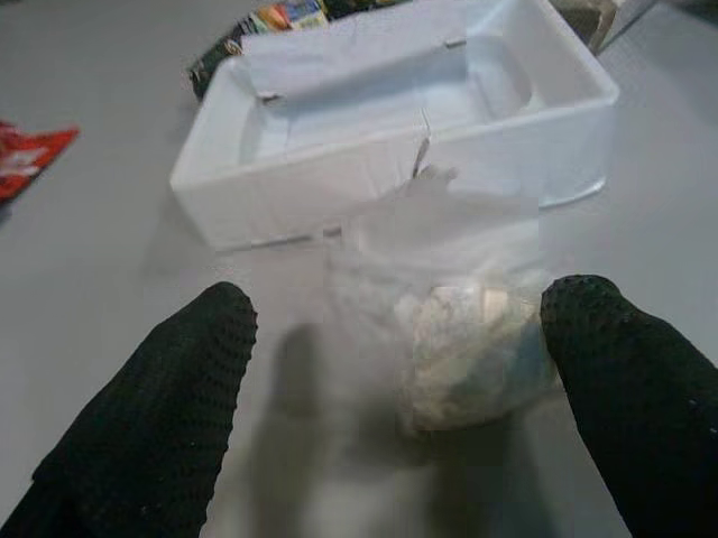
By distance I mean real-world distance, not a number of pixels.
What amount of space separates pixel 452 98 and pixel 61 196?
20.4 centimetres

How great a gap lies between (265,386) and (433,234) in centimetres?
6.8

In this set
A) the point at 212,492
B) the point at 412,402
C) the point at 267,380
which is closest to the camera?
the point at 212,492

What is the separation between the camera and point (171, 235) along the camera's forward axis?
193mm

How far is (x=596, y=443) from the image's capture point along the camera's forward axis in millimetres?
77

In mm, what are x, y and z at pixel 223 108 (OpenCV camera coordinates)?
(-59, -69, 197)

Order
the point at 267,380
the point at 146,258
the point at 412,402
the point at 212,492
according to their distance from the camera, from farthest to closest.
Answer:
the point at 146,258, the point at 267,380, the point at 412,402, the point at 212,492

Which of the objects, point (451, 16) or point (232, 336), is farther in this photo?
point (451, 16)

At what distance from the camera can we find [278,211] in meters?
0.161

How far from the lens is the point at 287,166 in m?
0.148

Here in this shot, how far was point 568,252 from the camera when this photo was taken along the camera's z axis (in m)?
0.140

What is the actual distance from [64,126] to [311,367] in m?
0.271

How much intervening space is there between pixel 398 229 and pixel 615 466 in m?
0.059

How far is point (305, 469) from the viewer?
0.115m

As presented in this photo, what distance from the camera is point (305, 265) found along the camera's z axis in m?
0.162

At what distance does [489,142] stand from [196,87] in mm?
180

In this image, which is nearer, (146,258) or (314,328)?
(314,328)

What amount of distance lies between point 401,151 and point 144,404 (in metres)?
0.107

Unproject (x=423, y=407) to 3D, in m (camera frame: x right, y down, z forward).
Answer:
(0.014, 0.032, 0.103)

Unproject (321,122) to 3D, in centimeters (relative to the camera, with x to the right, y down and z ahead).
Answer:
(-1.9, -6.9, 21.8)

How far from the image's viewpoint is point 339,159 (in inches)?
5.75

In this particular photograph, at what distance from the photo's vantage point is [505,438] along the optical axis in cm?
10.8

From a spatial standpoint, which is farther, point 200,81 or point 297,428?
point 200,81
